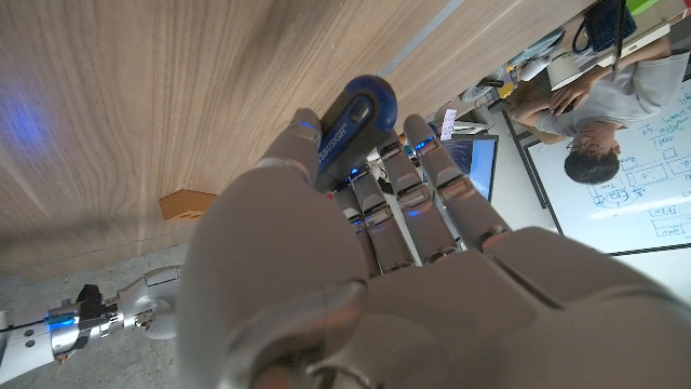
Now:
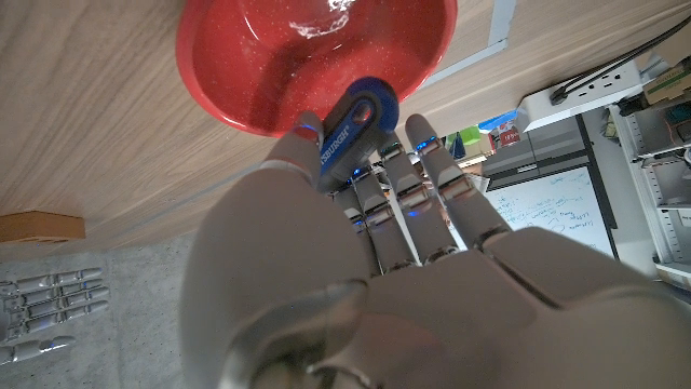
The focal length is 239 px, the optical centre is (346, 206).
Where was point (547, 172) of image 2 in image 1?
out of view
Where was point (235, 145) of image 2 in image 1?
[340, 60]
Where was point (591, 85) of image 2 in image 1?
out of view
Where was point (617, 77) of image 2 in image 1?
out of view
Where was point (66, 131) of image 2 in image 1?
[179, 69]
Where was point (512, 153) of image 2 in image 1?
out of view
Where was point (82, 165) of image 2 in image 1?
[203, 124]
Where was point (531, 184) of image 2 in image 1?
out of view
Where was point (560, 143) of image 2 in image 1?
out of view
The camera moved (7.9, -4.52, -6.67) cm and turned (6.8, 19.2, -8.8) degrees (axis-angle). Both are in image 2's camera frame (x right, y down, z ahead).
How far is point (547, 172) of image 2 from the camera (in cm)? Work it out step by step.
Match in image 1: out of view, so can't triangulate
Estimated depth ≈ 165.7 cm
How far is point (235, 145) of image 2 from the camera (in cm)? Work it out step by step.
Match in image 1: (340, 60)
Lens distortion: small, but non-square pixels can throw off triangulation
Estimated depth ≈ 33.6 cm
